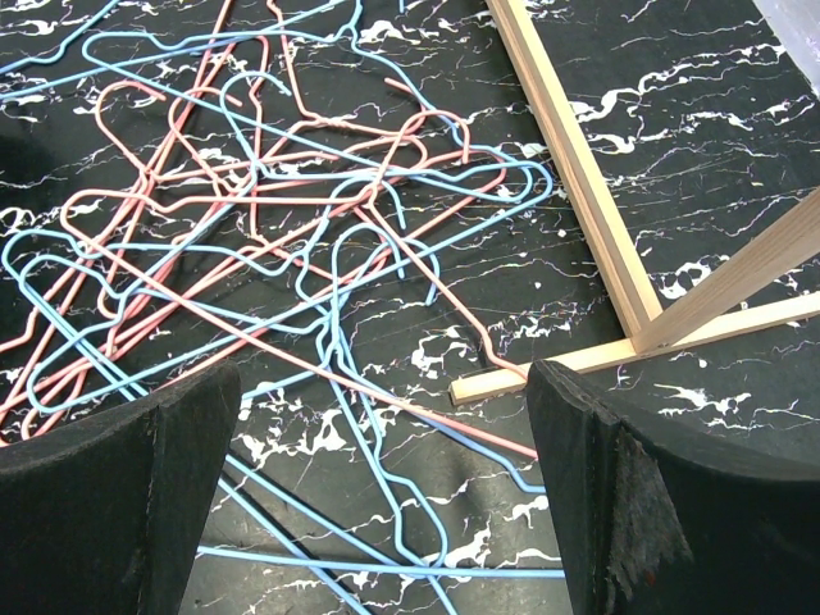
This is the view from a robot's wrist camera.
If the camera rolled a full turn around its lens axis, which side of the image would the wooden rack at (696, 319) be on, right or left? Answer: Right
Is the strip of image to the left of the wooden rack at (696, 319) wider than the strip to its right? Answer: Yes
